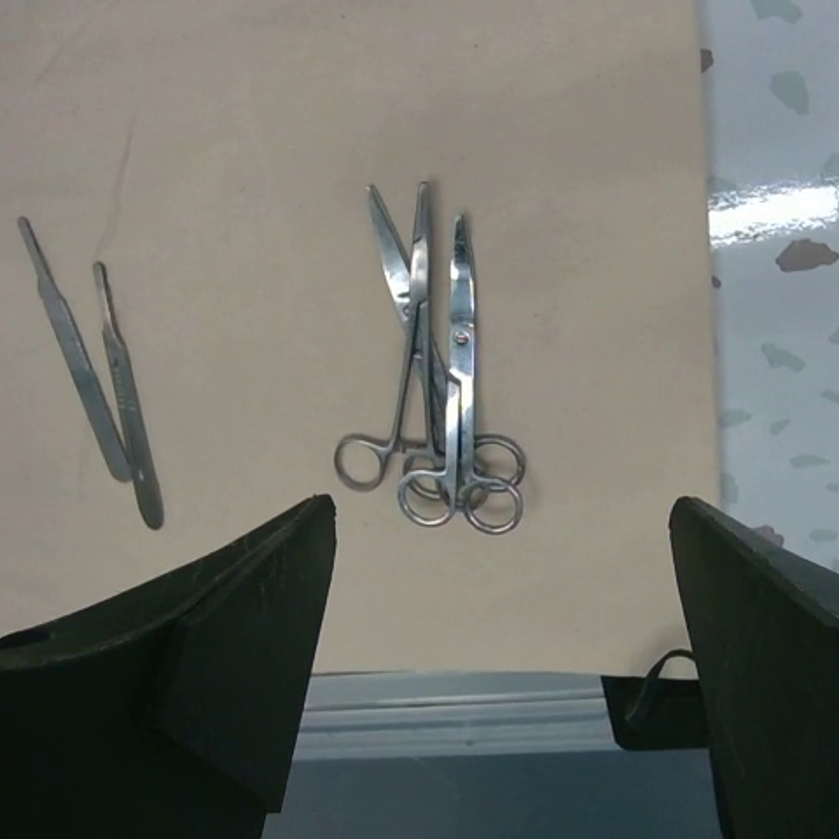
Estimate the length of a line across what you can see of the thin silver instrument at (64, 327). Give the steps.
True span ≈ 12.4 cm
Edges: (21, 217), (125, 482)
Apparent span = sqrt((125 - 21)^2 + (482 - 217)^2) = 285 px
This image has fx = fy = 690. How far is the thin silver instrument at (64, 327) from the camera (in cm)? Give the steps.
Distance from the camera = focal length * true span / apparent span = 690 * 12.4 / 285 = 30.0 cm
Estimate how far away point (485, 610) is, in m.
0.343
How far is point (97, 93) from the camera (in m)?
0.240
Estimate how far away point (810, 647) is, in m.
0.081
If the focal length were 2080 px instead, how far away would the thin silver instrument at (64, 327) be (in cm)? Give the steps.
Distance from the camera = focal length * true span / apparent span = 2080 * 12.4 / 285 = 90.5 cm
